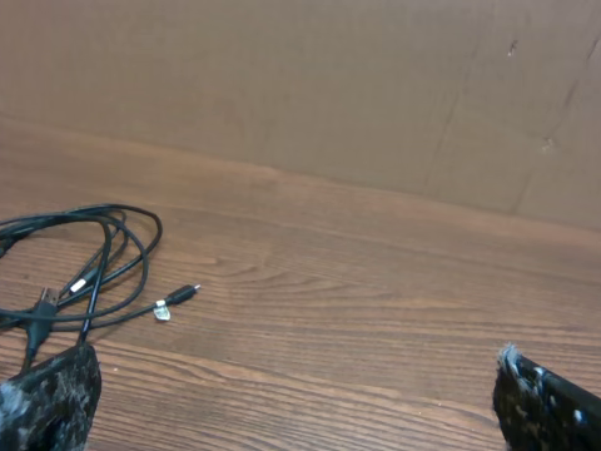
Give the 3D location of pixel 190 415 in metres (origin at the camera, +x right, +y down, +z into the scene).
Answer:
(-0.070, 0.121, 0.257)

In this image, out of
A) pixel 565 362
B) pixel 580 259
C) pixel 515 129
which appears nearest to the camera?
pixel 565 362

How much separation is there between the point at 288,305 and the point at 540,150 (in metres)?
0.451

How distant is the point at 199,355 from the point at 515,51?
52.3 cm

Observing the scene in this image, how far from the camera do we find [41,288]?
0.328 meters

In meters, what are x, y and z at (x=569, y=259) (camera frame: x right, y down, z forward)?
(0.349, 0.045, 0.522)

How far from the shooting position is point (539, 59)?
520 mm

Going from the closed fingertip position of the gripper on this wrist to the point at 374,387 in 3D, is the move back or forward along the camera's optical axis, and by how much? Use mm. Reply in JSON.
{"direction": "forward", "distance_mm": 204}

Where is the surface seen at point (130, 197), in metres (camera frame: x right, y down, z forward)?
(-0.198, -0.033, 0.476)

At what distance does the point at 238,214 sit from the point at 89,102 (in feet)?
1.012

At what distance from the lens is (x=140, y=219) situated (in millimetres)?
437

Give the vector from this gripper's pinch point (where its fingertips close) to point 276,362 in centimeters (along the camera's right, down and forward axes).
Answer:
(-1.8, 6.9, 21.0)

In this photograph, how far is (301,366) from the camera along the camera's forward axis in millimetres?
305

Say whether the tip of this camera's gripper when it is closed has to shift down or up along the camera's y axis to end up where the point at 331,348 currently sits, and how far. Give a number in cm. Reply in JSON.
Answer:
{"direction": "down", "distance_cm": 6.5}

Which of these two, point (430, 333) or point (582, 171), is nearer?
point (430, 333)

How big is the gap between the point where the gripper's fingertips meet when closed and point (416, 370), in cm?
25.7

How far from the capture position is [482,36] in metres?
0.513

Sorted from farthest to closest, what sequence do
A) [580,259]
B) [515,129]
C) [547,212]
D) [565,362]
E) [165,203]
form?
1. [547,212]
2. [515,129]
3. [580,259]
4. [165,203]
5. [565,362]

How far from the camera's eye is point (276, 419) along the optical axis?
265mm

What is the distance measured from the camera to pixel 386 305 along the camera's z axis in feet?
1.263

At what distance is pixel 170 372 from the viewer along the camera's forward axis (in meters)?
0.282

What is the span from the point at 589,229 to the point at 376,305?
44.6 centimetres

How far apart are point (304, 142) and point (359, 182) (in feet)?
0.340

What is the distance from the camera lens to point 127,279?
13.96 inches

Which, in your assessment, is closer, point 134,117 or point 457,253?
point 457,253

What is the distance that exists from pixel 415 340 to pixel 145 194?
34.4 centimetres
